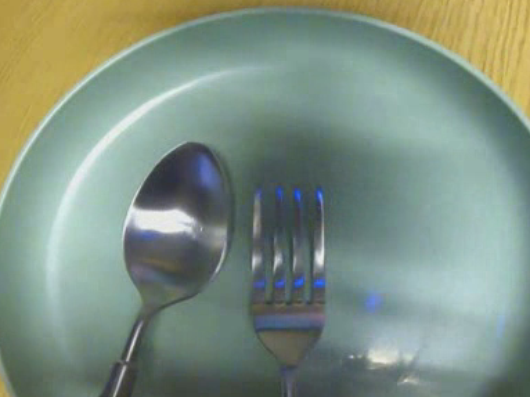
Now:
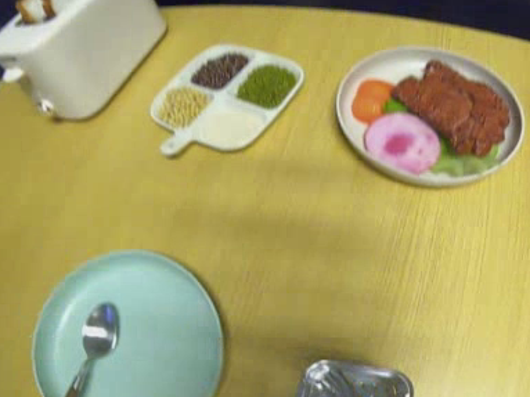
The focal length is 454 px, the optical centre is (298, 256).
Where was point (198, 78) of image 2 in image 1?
out of view
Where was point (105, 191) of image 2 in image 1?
out of view
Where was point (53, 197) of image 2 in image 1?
out of view
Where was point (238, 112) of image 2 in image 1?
out of view
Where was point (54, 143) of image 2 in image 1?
out of view
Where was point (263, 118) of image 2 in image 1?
out of view
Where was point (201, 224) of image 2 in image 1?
out of view
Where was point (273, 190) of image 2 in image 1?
out of view
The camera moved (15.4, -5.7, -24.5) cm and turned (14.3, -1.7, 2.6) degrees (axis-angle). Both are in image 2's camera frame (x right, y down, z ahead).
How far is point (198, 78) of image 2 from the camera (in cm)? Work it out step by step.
In image 1: out of view, so can't triangulate
Depth by eye ≈ 51.8 cm
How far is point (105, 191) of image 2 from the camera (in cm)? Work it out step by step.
In image 1: out of view, so can't triangulate
Depth by eye ≈ 47.8 cm
